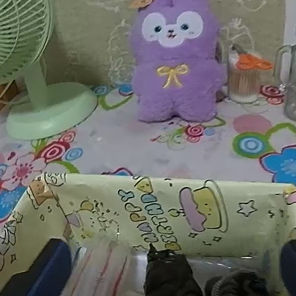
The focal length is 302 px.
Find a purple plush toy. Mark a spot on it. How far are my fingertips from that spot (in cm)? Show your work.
Where the fingertips would meet: pixel (177, 245), depth ≈ 12.9 cm
Purple plush toy: pixel (175, 57), depth ≈ 40.3 cm
Ahead = object depth − fingertip depth = 40.3 − 12.9 = 27.4 cm
Right of the fingertips ≈ 0.0 cm
Down from the fingertips ≈ -18.2 cm
Straight-line distance = √(ahead² + right² + down²) = √(27.4² + 0.0² + (-18.2)²) = 32.9 cm
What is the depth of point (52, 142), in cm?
43.2
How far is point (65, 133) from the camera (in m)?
0.447
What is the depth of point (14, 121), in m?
0.456
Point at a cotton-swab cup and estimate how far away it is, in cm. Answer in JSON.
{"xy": [243, 77], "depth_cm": 44.6}
